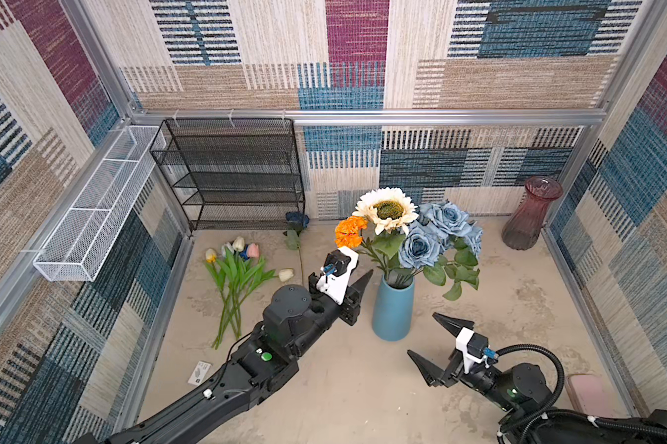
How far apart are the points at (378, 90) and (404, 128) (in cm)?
14.0
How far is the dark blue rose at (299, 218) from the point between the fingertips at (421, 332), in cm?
59.3
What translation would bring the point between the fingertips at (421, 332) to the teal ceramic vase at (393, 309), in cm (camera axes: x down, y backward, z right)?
-3.1, -9.9, -4.5
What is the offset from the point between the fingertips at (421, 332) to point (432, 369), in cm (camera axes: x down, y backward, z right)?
5.7, 6.1, 0.8
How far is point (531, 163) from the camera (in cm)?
113.7
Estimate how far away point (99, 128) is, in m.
0.861
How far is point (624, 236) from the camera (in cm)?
93.5
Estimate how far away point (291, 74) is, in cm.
90.0
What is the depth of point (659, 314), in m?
0.826
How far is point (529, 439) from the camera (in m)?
0.638
